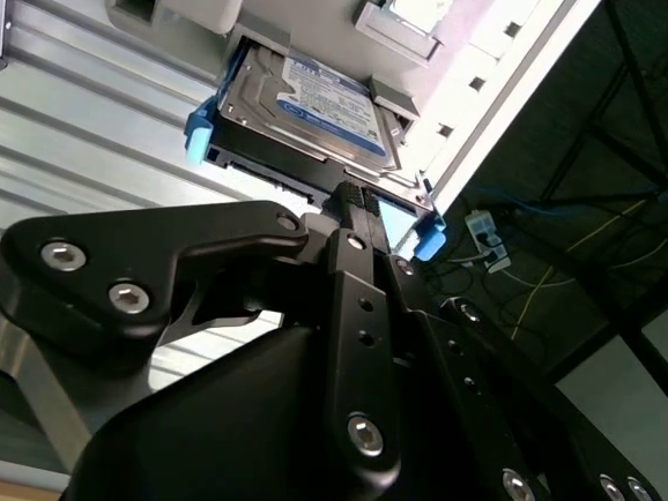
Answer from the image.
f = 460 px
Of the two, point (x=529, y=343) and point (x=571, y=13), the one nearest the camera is point (x=571, y=13).
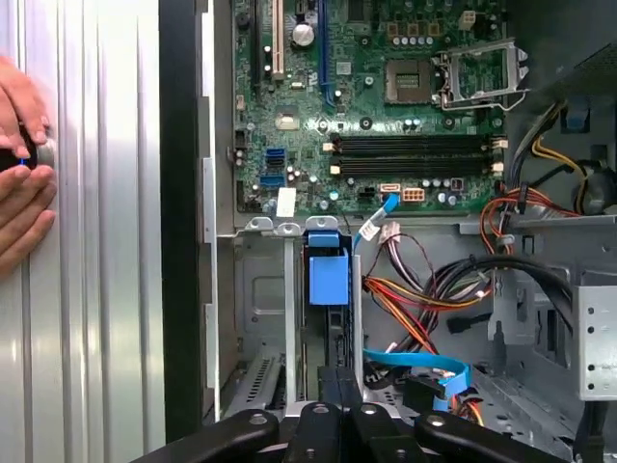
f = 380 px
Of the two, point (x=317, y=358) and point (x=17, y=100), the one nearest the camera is point (x=317, y=358).
